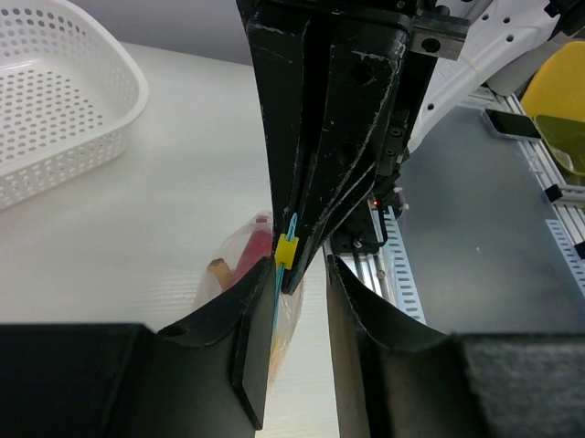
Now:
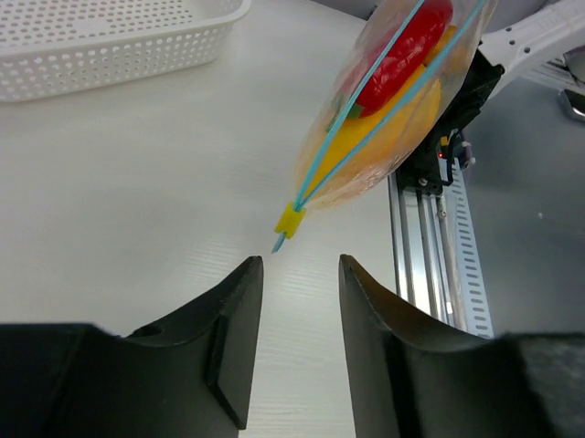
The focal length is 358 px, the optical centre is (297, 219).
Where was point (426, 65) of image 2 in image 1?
moved
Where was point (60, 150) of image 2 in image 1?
out of view
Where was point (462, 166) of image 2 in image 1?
[397, 214]
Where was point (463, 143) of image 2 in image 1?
[395, 189]
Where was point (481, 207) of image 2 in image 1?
[419, 254]
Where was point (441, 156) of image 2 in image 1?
[374, 206]
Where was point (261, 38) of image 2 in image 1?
[175, 113]
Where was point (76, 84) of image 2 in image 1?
out of view
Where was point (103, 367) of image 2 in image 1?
on the gripper
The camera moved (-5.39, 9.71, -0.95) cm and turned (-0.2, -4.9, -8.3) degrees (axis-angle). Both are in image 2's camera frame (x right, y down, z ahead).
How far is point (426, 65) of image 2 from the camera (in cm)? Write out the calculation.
Same point in image 1: it moved, so can't triangulate
Depth by eye ≈ 21.0 cm
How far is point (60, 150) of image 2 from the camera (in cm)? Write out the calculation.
Same point in image 1: out of view, so can't triangulate
Depth by eye ≈ 36.5 cm
